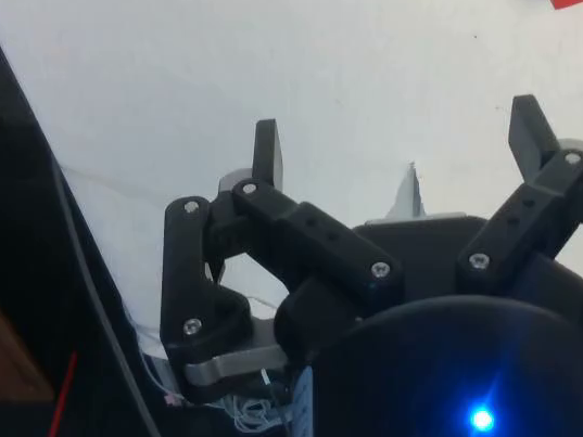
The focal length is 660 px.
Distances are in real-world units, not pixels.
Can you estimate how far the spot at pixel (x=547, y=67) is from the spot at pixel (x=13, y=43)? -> ~0.49 m.
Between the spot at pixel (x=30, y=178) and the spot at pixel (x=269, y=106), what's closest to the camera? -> The spot at pixel (x=269, y=106).
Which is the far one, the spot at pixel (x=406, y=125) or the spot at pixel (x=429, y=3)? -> The spot at pixel (x=406, y=125).
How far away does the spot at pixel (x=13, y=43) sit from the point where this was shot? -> ~0.61 m.
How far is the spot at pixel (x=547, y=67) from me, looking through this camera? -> ~0.60 m.
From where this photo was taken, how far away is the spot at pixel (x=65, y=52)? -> ~0.61 m.
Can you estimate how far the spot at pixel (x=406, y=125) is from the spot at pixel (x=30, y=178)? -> ~1.04 m.
